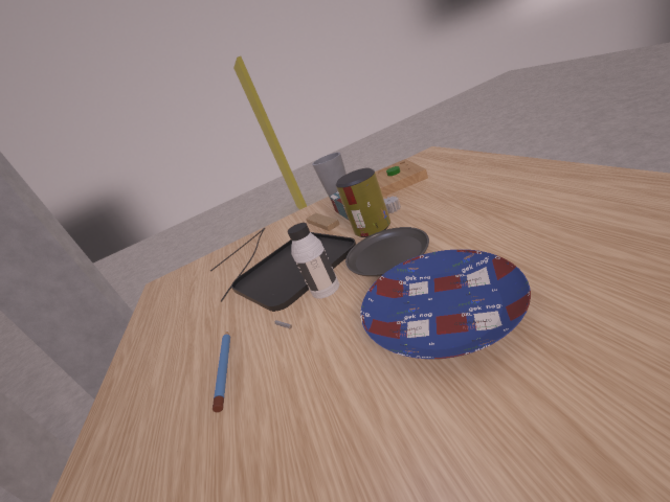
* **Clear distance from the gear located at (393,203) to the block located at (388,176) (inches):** 2.7
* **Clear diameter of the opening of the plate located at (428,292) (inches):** 7.2
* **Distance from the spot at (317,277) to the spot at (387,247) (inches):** 5.5
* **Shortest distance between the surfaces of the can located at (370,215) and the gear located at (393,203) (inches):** 0.7
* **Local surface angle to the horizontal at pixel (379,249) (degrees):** 0
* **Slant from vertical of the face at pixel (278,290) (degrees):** 90
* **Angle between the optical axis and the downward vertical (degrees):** 64
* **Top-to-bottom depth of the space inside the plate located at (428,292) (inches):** 0.7
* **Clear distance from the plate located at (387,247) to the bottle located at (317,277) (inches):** 0.9
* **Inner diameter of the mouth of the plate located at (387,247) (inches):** 5.2
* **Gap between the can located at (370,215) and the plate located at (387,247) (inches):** 0.5
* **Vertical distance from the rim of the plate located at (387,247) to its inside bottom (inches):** 0.4
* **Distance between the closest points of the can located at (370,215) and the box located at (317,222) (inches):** 2.4
